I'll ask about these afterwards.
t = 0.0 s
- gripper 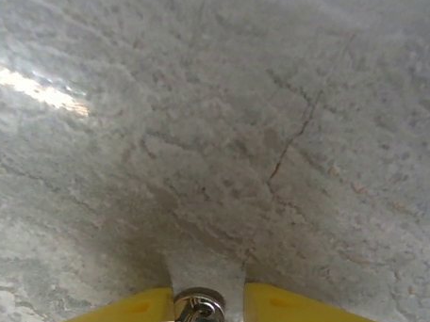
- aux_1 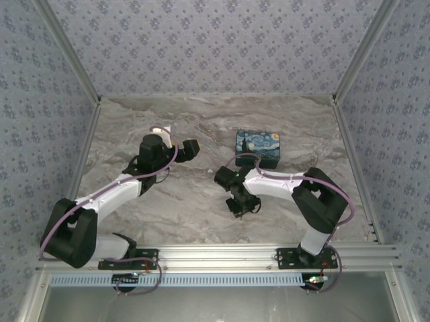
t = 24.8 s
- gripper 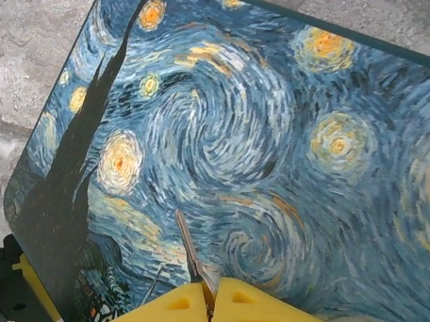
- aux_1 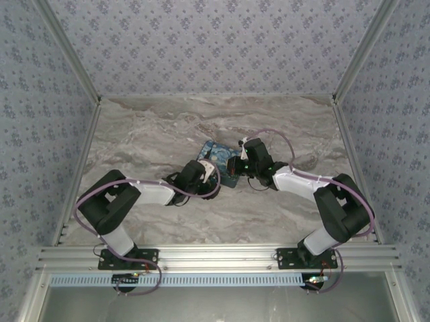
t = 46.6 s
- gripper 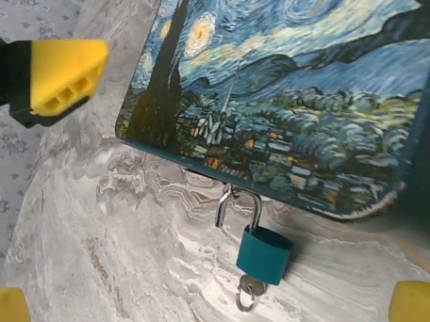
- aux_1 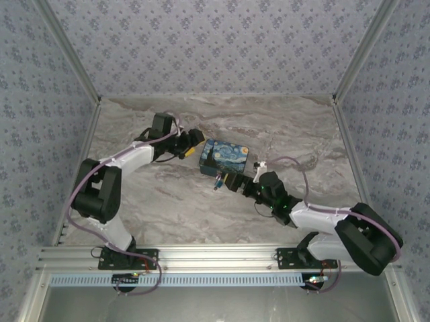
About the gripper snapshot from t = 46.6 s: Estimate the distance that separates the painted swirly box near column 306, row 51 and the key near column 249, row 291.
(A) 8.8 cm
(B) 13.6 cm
(B) 13.6 cm
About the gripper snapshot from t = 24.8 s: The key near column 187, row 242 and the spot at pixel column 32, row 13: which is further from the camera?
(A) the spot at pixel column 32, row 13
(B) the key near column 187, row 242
(A) the spot at pixel column 32, row 13
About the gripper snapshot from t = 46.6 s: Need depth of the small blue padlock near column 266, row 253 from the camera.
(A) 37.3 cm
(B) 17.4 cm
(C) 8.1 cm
(B) 17.4 cm
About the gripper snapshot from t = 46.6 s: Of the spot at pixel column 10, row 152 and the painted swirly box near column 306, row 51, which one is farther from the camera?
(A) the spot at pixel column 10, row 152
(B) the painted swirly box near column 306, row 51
(A) the spot at pixel column 10, row 152
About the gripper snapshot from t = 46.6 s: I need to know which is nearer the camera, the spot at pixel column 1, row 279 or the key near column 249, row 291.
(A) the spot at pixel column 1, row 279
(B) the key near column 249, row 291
(B) the key near column 249, row 291
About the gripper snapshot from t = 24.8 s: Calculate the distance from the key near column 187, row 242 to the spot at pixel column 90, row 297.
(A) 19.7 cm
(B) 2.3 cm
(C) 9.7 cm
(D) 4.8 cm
(D) 4.8 cm
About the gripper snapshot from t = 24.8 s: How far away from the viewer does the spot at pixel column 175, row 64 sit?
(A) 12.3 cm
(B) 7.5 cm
(A) 12.3 cm
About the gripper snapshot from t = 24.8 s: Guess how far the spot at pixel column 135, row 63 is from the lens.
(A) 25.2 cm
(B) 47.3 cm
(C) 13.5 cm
(C) 13.5 cm
